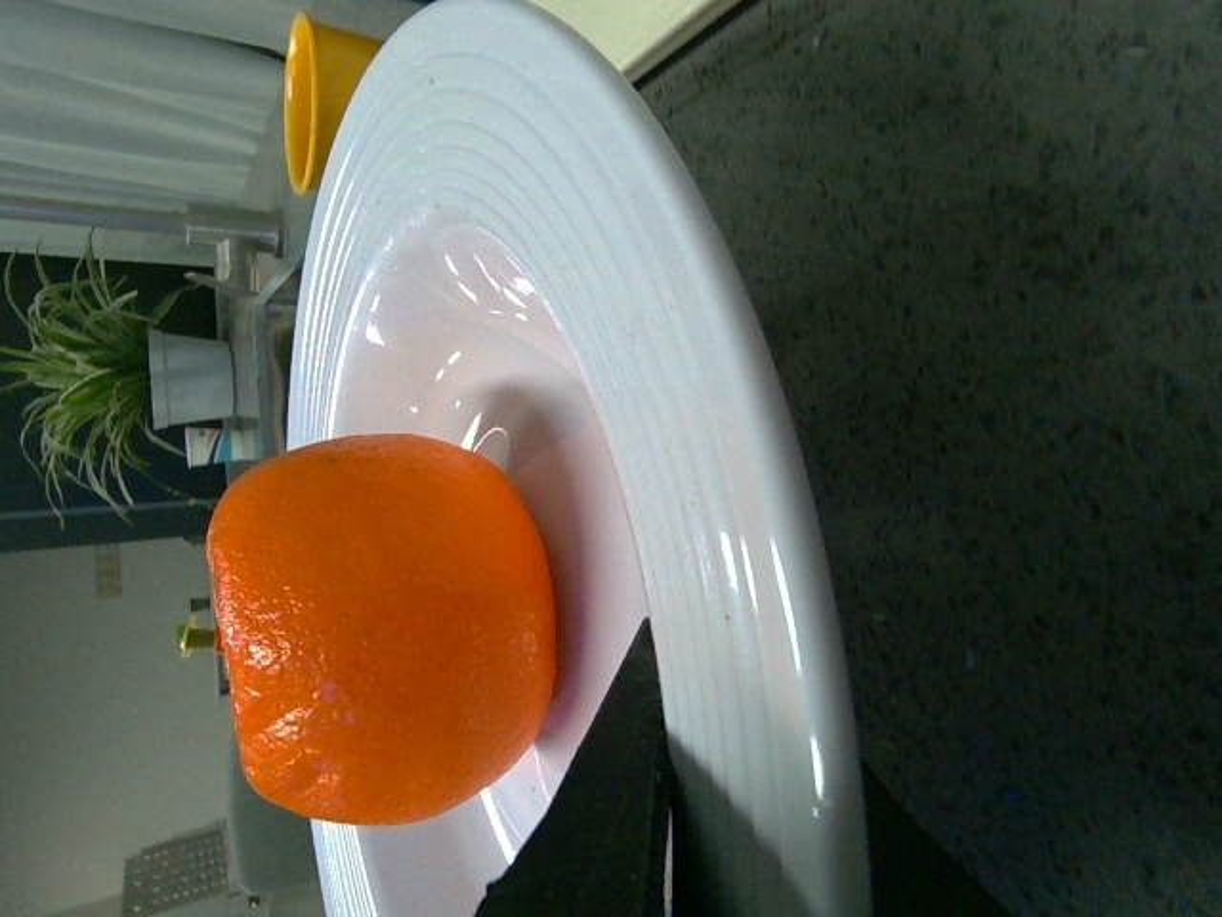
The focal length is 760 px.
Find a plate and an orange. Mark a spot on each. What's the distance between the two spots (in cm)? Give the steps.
Plate: pixel (440, 291), depth ≈ 16.2 cm
Orange: pixel (379, 562), depth ≈ 13.0 cm
Difference in the image plane ≈ 5.4 cm
Depth difference = 16.2 - 13.0 = 3.2 cm
Straight-line distance = sqrt(difference in the image plane^2 + depth difference^2) = sqrt(5.4^2 + 3.2^2) = 6.3 cm
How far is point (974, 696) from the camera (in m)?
0.14
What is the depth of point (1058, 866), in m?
0.13
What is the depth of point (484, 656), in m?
0.14
